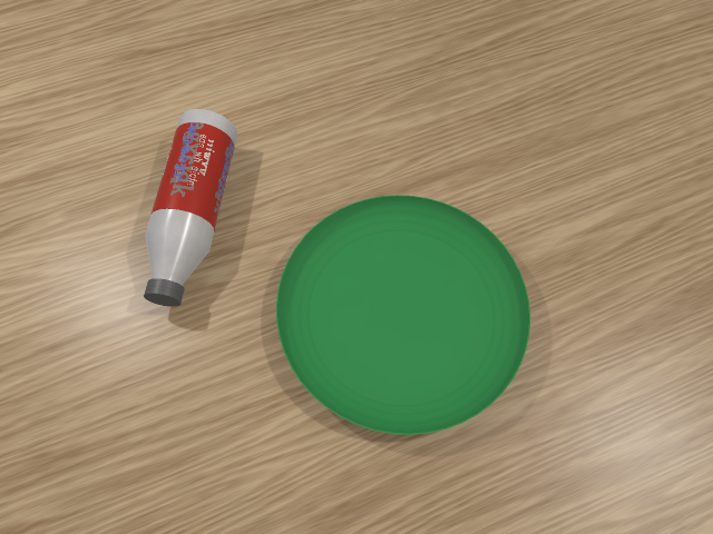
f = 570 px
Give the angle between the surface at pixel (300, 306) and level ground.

approximately 28°

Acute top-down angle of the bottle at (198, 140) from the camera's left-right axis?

approximately 84°

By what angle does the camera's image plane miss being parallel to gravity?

approximately 66°

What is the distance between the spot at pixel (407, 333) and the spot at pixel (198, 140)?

approximately 9.8 inches

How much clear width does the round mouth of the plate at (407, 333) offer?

approximately 8.2 inches

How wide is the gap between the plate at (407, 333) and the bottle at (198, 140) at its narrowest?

approximately 2.7 inches

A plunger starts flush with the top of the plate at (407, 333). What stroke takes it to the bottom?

approximately 0.8 inches

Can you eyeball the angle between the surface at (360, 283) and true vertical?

approximately 90°

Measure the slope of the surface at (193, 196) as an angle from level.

approximately 27°

